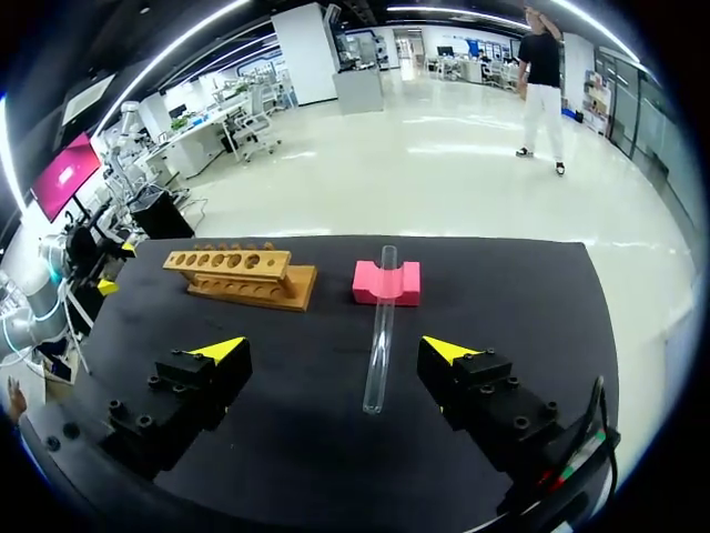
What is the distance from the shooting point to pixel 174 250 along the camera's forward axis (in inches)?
18.80

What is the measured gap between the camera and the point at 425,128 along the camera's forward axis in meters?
2.468

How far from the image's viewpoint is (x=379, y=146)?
230.6cm

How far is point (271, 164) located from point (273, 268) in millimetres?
2633

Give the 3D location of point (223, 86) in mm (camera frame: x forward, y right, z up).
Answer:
(3081, -2178, 3216)

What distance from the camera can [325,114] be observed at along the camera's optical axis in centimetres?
349.7

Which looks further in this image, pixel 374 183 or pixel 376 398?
pixel 374 183

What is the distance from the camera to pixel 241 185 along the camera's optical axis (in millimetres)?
2354

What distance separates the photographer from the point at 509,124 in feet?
7.812

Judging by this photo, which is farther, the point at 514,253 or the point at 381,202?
the point at 381,202

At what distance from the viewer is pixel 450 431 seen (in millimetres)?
175

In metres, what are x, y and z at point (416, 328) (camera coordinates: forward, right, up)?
(0.262, 0.091, -0.083)

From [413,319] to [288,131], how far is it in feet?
12.201

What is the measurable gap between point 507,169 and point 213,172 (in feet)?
12.076

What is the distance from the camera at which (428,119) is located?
8.721 feet

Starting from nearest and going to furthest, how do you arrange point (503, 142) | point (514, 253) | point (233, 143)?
point (514, 253) → point (503, 142) → point (233, 143)

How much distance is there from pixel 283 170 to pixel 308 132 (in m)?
1.089

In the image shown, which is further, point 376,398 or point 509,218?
point 509,218

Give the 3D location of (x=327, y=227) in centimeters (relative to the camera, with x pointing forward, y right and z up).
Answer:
(162.7, -8.8, 21.9)

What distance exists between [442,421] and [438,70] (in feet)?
21.616

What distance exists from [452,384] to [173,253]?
41.0cm

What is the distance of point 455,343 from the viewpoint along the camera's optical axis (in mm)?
237

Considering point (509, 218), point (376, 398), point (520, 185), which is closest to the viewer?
point (376, 398)
